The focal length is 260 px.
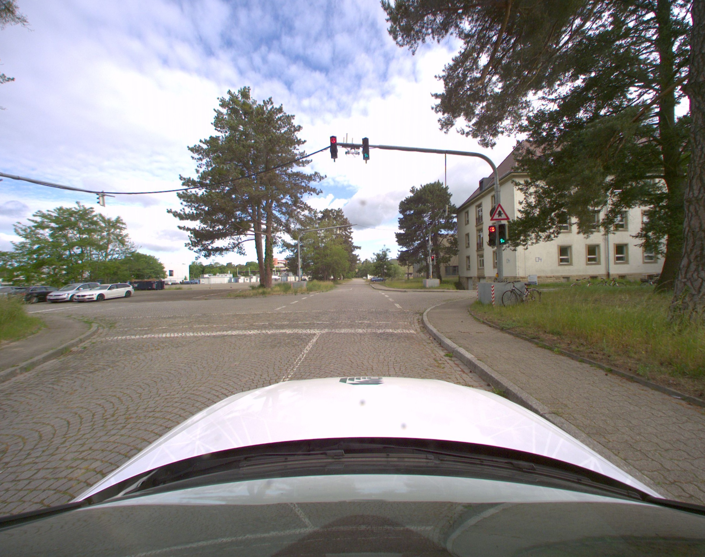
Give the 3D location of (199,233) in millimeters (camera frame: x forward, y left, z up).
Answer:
(22928, 13760, 3722)

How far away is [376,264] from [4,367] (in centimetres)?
4921

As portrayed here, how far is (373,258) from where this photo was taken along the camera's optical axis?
55991mm

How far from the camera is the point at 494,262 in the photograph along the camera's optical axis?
33.0m

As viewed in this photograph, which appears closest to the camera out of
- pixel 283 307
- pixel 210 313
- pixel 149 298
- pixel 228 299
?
pixel 210 313

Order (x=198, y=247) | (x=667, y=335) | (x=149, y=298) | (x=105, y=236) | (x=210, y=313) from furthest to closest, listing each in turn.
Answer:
(x=105, y=236)
(x=198, y=247)
(x=149, y=298)
(x=210, y=313)
(x=667, y=335)

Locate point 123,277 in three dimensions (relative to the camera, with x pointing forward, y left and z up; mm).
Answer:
(35895, 31813, -5)

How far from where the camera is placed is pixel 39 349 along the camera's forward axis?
245 inches

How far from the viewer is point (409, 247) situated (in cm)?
4221

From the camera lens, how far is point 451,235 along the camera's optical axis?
46338 mm

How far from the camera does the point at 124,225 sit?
119ft

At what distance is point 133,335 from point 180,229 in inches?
651

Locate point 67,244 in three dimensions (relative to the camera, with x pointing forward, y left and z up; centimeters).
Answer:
(2847, 3125, 342)

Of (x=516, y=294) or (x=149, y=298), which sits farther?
(x=149, y=298)

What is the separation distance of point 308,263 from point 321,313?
51.0 metres

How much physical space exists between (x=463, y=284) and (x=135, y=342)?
42878 millimetres

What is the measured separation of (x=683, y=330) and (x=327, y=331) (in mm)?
6647

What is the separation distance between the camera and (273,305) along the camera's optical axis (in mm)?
15474

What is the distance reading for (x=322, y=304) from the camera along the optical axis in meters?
14.7

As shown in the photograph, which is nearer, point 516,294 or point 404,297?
point 516,294

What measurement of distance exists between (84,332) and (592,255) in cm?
3944

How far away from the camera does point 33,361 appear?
5.30 m

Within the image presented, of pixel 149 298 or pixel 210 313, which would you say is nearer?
pixel 210 313
